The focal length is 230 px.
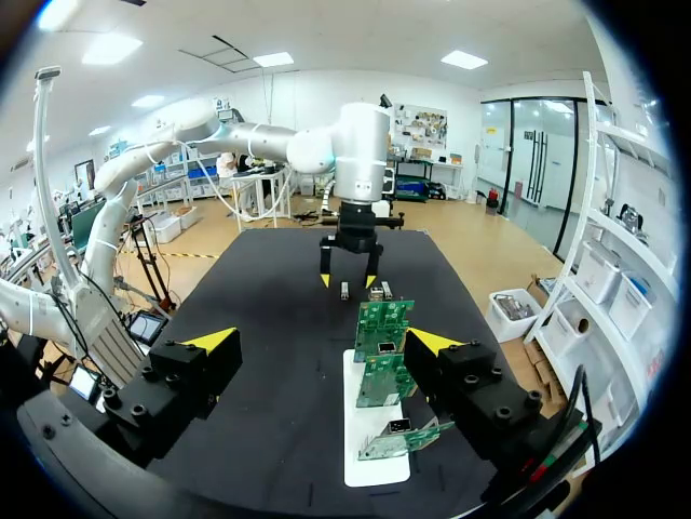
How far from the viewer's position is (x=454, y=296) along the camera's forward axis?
46.9 centimetres

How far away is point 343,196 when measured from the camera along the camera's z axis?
0.412m

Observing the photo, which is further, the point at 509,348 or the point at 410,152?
the point at 410,152

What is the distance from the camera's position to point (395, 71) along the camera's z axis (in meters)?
3.161

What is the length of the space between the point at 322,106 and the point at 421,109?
189.5cm

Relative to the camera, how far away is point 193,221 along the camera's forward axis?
300.8 cm

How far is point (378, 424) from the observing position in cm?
23.4

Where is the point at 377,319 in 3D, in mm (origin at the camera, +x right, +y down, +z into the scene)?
(58, 83, 263)

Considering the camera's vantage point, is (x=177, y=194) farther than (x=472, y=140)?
Yes

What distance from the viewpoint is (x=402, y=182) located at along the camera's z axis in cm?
366.7

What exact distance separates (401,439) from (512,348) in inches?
61.74

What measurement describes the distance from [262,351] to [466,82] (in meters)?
5.093

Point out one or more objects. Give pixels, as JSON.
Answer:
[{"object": "white holder", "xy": [365, 471]}]

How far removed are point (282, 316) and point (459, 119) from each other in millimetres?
4903

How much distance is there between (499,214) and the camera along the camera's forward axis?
3318 millimetres

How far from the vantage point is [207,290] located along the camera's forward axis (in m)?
0.494

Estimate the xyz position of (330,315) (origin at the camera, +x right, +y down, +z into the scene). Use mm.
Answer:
(3, 127, 438)

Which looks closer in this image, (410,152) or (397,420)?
(397,420)
